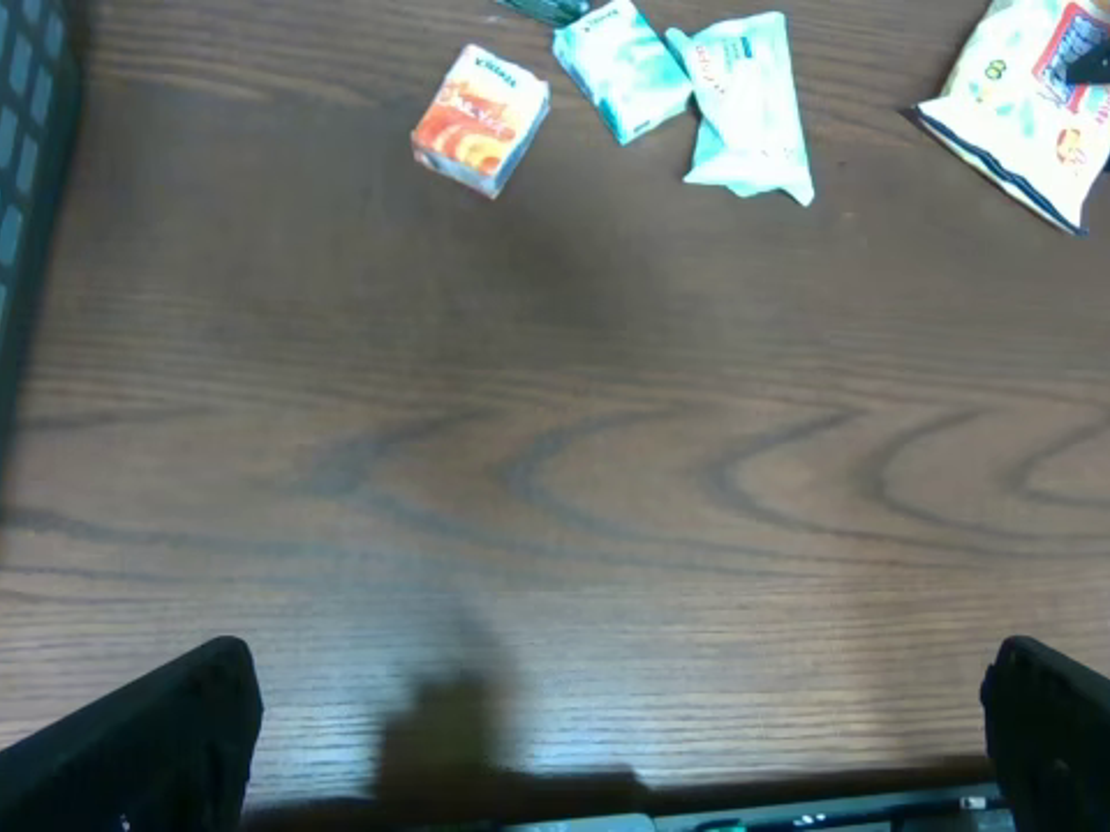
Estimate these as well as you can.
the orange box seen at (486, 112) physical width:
5.6 cm
